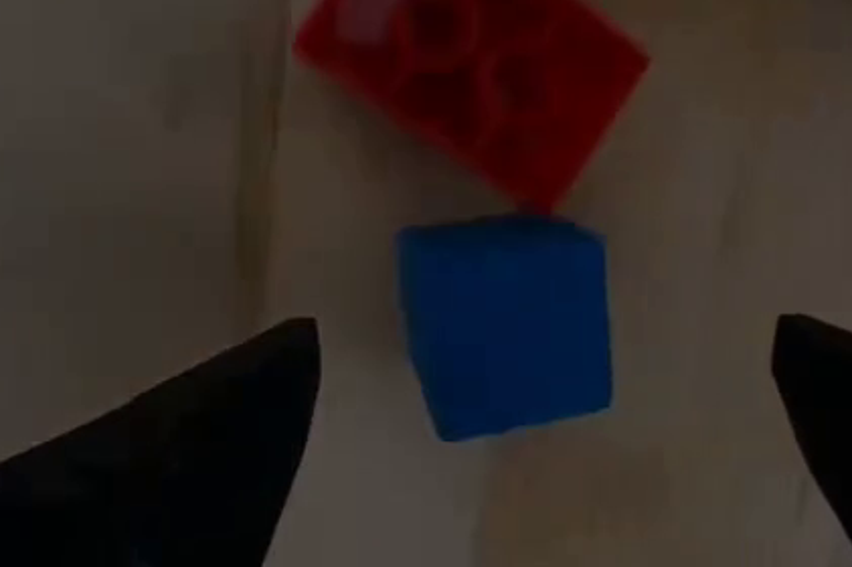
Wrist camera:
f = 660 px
Input: The small blue cube located at column 502, row 325 sideways from the fingers: how far? Give it in m.
Output: My estimate is 0.008 m to the left.
Input: What's the left-right separation from the fingertips to the red block located at column 470, row 39? Give it in m.
Output: Estimate: 0.013 m to the left.
Input: Does the hand have to go higher or lower in its camera image to point at the red block located at column 470, row 39?
Output: Up.
Input: how much further does the gripper need to advance to be level with the red block located at column 470, row 39
Give it in m.
Output: Something like 0.011 m.
Input: Estimate the vertical offset, in the gripper frame, from the end-effector axis to the small blue cube located at column 502, row 325. Give it in m.
Output: 0.005 m up relative to the gripper axis.
